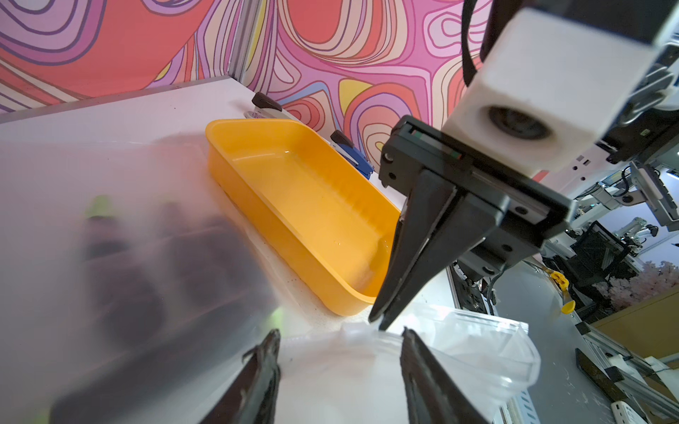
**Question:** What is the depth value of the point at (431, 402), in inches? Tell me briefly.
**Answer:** The point at (431, 402) is at a depth of 2.5 inches.

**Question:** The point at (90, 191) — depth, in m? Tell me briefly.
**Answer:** From where the picture was taken, the point at (90, 191) is about 0.269 meters away.

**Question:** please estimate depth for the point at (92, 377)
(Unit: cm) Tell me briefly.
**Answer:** The point at (92, 377) is at a depth of 17.9 centimeters.

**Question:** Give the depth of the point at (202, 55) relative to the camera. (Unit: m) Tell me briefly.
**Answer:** Measured from the camera, the point at (202, 55) is 0.571 meters away.

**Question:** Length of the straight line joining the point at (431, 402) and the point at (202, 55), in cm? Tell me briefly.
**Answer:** Measured in 3D, the distance from the point at (431, 402) to the point at (202, 55) is 73.6 centimeters.

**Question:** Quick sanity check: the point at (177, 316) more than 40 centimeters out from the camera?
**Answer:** no

